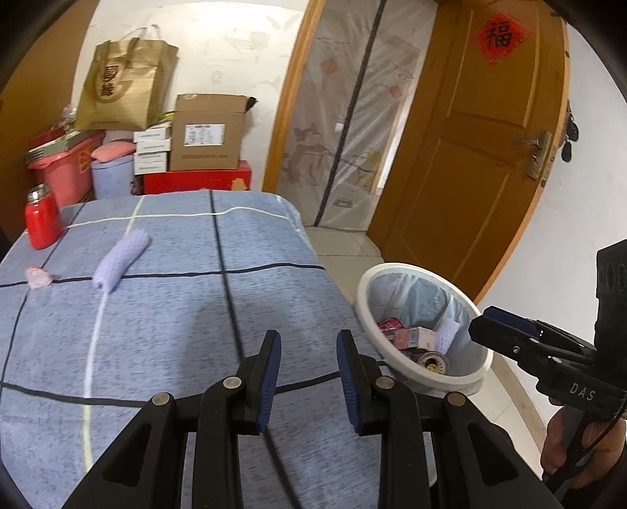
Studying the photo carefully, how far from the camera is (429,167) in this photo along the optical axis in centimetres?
104.6

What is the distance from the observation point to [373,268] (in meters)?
0.378

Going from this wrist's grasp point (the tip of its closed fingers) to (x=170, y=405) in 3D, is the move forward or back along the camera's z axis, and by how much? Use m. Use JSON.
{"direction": "back", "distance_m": 0.069}

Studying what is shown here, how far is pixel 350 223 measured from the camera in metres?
1.641

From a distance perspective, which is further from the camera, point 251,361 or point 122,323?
point 122,323

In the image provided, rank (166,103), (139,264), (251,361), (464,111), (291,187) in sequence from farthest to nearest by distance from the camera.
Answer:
1. (291,187)
2. (464,111)
3. (166,103)
4. (139,264)
5. (251,361)

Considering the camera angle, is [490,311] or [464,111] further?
[464,111]

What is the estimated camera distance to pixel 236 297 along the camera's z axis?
26.3 cm

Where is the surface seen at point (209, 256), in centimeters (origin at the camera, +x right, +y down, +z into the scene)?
(-13.8, -2.4, 30.9)

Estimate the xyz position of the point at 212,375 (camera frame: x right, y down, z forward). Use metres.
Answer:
(-0.085, 0.088, 0.184)

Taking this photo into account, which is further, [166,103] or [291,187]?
[291,187]

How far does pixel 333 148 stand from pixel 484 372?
1319mm

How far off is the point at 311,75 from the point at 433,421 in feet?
4.494

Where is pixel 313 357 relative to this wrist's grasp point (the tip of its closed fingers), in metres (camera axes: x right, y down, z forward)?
(0.003, 0.046, 0.092)

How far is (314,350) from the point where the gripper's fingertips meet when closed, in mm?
107

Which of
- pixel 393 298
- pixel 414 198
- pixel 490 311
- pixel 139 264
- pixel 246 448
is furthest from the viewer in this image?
pixel 414 198

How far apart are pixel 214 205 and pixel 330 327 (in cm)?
32.5

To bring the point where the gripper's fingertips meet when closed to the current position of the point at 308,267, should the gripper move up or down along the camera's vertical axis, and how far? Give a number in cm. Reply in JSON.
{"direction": "up", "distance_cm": 4.4}

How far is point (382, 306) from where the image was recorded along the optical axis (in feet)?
1.407

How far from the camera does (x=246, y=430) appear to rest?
6.4cm

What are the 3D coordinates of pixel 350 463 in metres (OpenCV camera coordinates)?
(0.031, 0.150, 0.145)

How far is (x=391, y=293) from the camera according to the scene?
0.424m

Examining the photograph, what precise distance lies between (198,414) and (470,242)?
95.8cm

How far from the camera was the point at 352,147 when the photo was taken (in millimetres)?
1269

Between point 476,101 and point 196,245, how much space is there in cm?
117.7

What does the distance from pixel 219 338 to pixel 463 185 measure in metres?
1.026

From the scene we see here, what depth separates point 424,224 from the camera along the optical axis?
108.3 cm
